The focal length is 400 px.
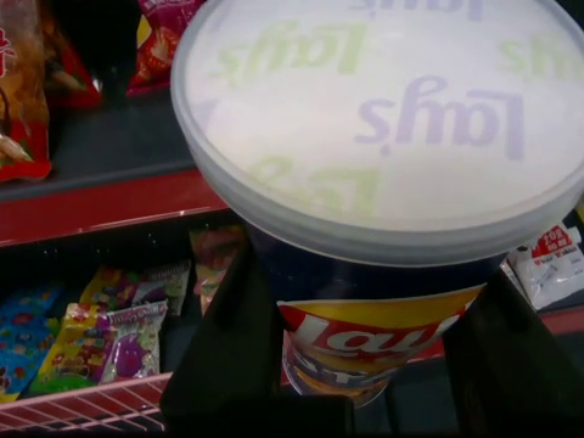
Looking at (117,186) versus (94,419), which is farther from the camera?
(94,419)

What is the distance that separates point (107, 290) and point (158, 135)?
19.73 inches

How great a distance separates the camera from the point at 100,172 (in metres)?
0.38

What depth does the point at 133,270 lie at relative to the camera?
0.83 metres

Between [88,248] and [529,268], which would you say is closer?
[529,268]

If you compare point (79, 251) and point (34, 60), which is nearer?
point (34, 60)

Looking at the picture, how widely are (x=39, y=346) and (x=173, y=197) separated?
23.43 inches

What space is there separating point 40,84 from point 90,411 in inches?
14.68

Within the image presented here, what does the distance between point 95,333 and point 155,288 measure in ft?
0.41

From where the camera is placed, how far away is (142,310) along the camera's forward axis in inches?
28.48

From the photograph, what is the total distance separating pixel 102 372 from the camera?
2.265 feet

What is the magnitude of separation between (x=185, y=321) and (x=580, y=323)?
699 millimetres

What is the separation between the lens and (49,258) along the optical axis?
84.9cm

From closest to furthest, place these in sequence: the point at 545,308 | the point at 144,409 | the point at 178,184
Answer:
the point at 178,184 → the point at 144,409 → the point at 545,308

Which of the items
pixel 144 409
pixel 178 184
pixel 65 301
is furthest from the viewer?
pixel 65 301

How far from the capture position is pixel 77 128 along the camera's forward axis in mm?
458

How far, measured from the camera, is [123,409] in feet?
1.58

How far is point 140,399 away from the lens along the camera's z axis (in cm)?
46.0

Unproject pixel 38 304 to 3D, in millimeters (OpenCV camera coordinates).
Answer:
(-497, 170, 821)

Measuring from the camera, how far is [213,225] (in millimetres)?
825

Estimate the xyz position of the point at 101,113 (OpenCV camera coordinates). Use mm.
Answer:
(-217, -121, 476)

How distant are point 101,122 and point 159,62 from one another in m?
0.09

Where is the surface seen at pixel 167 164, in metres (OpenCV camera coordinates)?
(-0.109, -0.048, 0.363)
